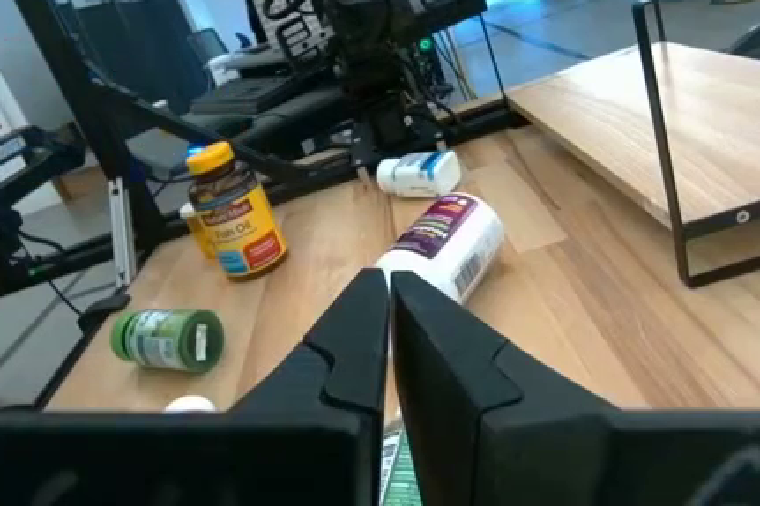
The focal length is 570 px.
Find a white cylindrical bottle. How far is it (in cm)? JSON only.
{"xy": [422, 173], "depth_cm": 60.3}
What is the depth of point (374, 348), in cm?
7.2
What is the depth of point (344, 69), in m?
0.71
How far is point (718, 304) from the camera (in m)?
0.33
